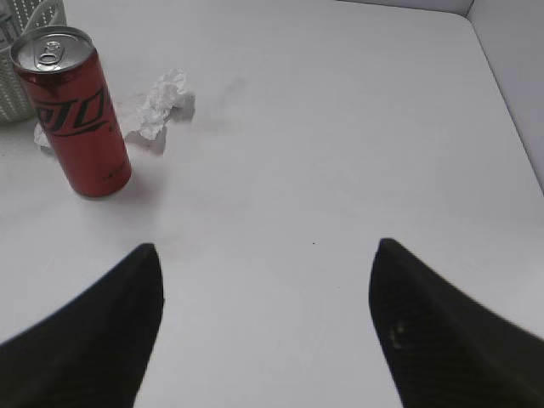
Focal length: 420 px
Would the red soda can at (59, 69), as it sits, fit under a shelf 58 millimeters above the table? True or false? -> False.
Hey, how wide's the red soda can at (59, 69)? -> Around 54 millimeters.
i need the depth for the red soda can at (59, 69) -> Around 282 millimeters.
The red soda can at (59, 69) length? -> Around 145 millimeters.
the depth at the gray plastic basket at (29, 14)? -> Around 506 millimeters.
